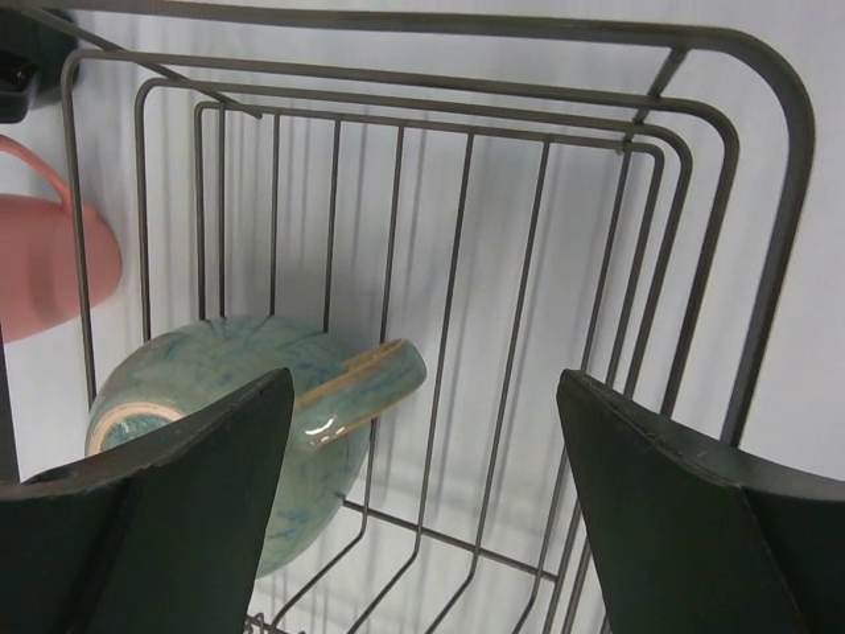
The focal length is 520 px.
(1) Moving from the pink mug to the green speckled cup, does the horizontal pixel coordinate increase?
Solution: yes
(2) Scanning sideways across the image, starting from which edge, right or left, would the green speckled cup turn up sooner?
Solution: left
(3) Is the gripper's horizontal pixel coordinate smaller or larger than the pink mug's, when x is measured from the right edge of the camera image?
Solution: smaller
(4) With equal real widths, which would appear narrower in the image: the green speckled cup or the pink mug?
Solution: the pink mug
